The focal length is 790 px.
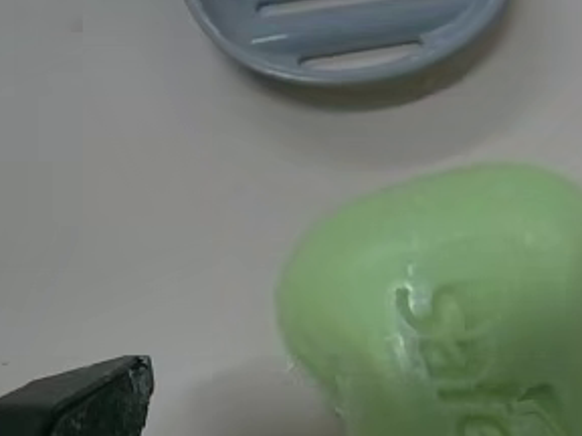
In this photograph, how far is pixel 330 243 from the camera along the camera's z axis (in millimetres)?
109

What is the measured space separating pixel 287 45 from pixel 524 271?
5.9cm

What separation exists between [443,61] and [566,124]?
22 mm

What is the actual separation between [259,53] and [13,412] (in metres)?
0.078

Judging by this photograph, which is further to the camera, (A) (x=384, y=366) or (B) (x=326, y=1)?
(B) (x=326, y=1)

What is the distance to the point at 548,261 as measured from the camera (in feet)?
0.321

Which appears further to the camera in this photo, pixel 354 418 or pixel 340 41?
pixel 340 41

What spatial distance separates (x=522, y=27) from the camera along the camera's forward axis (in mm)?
132

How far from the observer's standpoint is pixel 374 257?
0.338 ft

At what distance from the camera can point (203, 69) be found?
0.138m

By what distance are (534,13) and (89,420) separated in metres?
0.096

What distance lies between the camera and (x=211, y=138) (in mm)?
134

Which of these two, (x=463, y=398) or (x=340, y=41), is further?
(x=340, y=41)

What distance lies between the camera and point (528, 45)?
0.131 m

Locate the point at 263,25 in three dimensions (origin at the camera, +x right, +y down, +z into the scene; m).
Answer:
(-0.004, -0.031, 0.136)

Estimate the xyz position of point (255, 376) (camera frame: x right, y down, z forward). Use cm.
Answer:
(-0.5, 2.4, 12.1)

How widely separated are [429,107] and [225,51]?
0.113 feet

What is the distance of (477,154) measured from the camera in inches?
5.02

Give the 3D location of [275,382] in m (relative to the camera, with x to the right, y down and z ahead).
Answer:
(-0.002, 0.025, 0.120)

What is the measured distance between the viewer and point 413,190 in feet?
0.369
